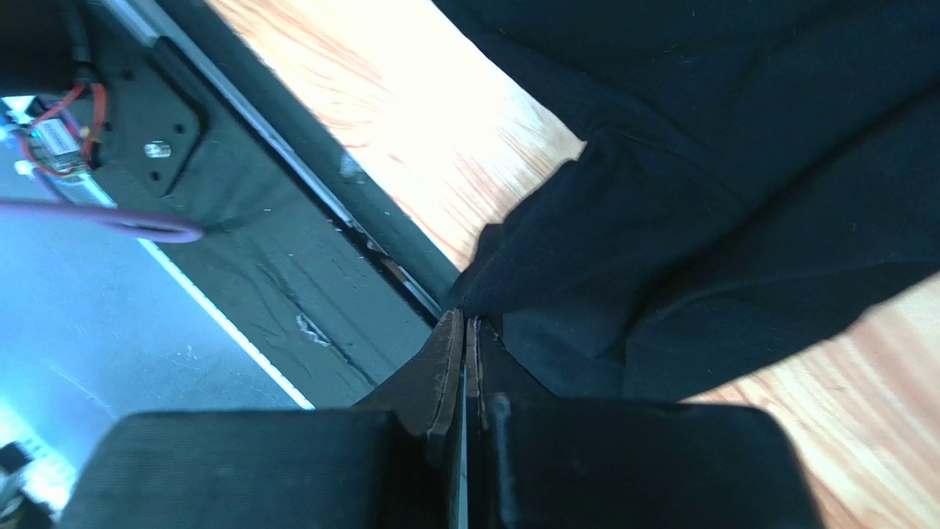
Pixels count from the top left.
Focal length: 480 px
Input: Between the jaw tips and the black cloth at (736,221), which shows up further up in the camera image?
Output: The black cloth at (736,221)
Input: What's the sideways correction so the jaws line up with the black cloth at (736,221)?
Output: Right 11.4 cm
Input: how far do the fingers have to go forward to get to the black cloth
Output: 5.7 cm
